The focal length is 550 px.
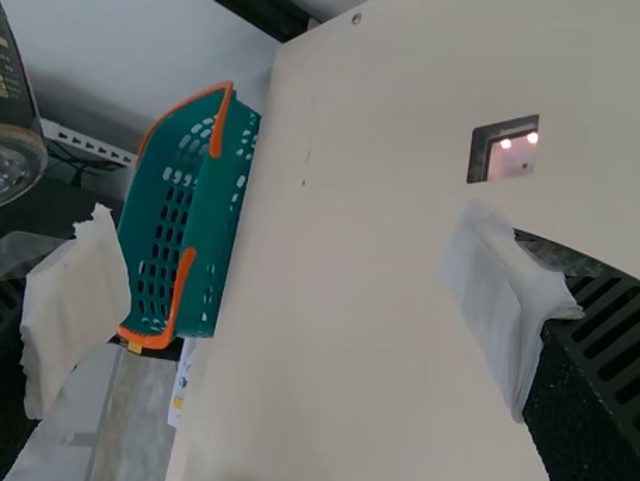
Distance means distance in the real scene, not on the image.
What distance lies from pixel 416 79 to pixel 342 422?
338 mm

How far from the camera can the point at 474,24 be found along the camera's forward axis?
0.506 metres

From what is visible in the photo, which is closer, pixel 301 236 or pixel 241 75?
pixel 301 236

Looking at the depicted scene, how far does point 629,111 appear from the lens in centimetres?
37.4

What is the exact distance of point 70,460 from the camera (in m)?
2.578

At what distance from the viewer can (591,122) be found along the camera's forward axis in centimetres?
39.3

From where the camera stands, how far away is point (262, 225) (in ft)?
2.283

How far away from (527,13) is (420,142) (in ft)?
0.458

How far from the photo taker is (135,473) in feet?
7.482

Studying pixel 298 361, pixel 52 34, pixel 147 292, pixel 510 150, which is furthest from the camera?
pixel 52 34

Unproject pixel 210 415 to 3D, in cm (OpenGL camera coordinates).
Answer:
(-13.5, -21.7, -67.7)

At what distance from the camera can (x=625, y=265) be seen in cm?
35.1

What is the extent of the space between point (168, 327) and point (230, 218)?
166 millimetres

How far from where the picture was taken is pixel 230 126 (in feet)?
2.502

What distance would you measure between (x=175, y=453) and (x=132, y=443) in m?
1.858

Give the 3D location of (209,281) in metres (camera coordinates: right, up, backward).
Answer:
(-0.146, -0.054, -0.727)

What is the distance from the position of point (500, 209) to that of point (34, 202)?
1106 mm

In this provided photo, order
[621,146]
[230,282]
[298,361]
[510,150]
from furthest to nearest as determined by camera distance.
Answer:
[230,282]
[298,361]
[510,150]
[621,146]

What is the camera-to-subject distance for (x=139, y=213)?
927 mm

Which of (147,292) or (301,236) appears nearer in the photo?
(301,236)

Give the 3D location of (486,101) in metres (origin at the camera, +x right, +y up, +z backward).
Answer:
(0.143, 0.119, -0.471)

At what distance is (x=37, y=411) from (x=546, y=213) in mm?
381
